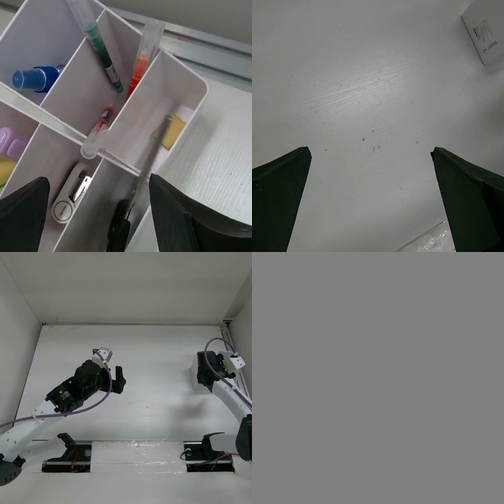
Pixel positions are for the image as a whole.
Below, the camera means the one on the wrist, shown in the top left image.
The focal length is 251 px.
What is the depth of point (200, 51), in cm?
30.3
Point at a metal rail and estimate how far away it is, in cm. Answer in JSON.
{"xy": [233, 59], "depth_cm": 29.1}
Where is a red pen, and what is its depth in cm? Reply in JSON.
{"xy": [101, 122], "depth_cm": 21.2}
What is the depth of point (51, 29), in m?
0.216
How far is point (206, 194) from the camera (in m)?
0.256
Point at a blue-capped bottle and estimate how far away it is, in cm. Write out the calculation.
Pixel: (35, 78)
Opposite edges: (37, 67), (39, 92)
Span in the image = sqrt((39 - 37)^2 + (92 - 67)^2) = 25 px
True span: about 2.0 cm
Depth = focal length * true span / span in the image = 251 * 2.0 / 25 = 20.1 cm
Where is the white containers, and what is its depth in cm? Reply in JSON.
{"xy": [24, 52], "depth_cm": 20.5}
